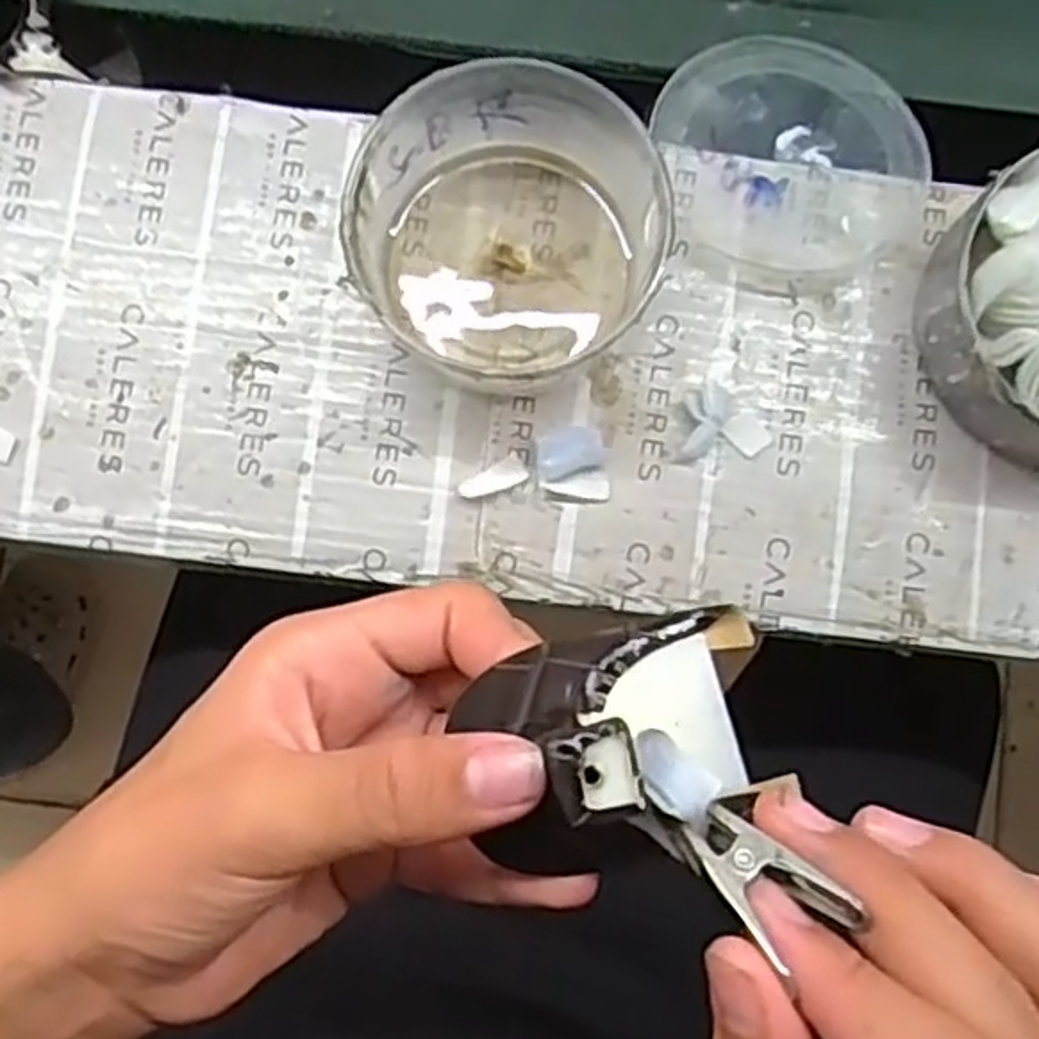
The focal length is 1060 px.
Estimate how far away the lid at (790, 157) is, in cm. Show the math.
Endpoints: (654, 141), (928, 141)
Physical size ≈ 11.6 cm
Size in pixels = 928 - 654 = 274 px
Distance = focal length · physical size / size in pixels = 1060 · 11.6 / 274 = 44.9 cm
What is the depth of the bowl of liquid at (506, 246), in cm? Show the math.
Endpoints: (506, 57), (506, 395)
Physical size ≈ 13.1 cm
Size in pixels = 395 - 57 = 338 px
Distance = focal length · physical size / size in pixels = 1060 · 13.1 / 338 = 41.1 cm
